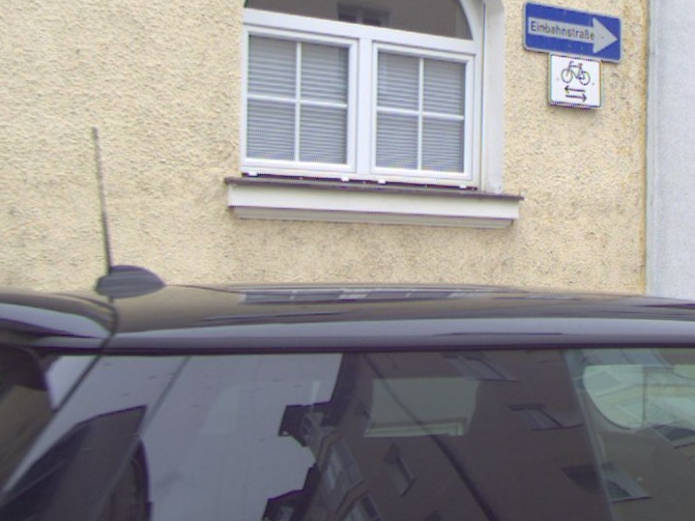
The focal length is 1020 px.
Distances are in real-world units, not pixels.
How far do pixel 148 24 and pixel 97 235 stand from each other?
1.08 meters

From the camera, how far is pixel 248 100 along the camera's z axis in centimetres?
596

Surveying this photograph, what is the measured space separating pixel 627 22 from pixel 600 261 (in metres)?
1.55

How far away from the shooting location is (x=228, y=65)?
5.54 m

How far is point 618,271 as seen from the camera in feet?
22.0

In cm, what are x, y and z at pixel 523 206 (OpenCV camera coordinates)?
(112, -33, 639)

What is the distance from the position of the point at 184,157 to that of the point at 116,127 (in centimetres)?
38

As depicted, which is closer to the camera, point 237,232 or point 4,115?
point 4,115

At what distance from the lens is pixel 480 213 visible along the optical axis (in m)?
6.23

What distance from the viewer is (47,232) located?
16.9 feet

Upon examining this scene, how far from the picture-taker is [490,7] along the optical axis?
21.0ft

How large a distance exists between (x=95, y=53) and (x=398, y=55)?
194 cm

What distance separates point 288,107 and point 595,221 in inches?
85.2

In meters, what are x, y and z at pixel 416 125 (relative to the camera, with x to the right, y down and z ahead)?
(0.44, -0.81, 6.40)

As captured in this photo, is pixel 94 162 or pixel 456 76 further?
pixel 456 76

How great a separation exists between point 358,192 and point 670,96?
8.06ft

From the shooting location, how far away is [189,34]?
17.8 feet

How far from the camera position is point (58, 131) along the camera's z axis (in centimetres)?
518

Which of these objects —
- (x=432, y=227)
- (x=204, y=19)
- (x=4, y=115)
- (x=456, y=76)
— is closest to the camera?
(x=4, y=115)

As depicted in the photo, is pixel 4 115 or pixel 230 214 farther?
pixel 230 214

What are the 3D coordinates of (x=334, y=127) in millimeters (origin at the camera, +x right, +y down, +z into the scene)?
(-72, -766, 6138)

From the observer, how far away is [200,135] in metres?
5.47

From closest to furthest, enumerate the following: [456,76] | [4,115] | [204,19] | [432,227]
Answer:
[4,115]
[204,19]
[432,227]
[456,76]
